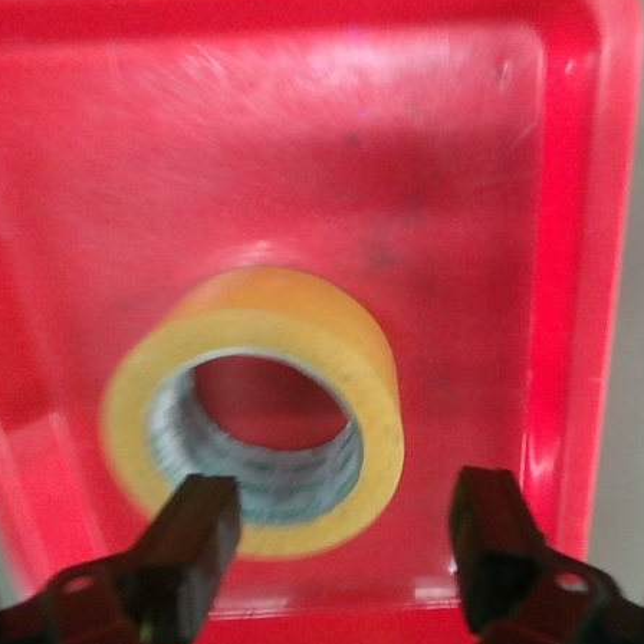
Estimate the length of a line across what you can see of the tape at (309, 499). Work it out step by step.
Physical size ~ 10.7 cm
Opposite edges: (130, 352), (401, 467)
Apparent size = sqrt((401 - 130)**2 + (467 - 352)**2) = 294 px
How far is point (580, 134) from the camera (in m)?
0.198
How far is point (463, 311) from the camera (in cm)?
24.0
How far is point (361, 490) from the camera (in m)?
0.217
